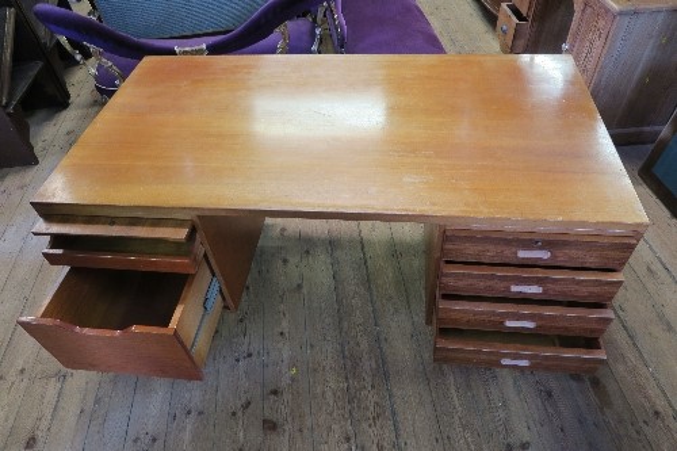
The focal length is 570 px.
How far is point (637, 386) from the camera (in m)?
1.593
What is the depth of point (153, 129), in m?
1.472
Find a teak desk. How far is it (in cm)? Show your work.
Pixel: (344, 164)
Edges: (41, 213), (631, 186)
Span in pixels = √((631 − 41)² + (213 − 186)²) = 591 px
Physical span ≈ 144.9 cm
Depth = focal length × physical span / span in pixels = 570 × 144.9 / 591 = 139.8 cm
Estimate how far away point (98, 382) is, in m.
1.673
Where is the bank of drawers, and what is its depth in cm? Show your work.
Pixel: (526, 297)
Edges: (436, 308), (620, 283)
Span in pixels = √((620 − 436)² + (308 − 283)²) = 186 px
Physical span ≈ 45.7 cm
Depth = focal length × physical span / span in pixels = 570 × 45.7 / 186 = 140.0 cm
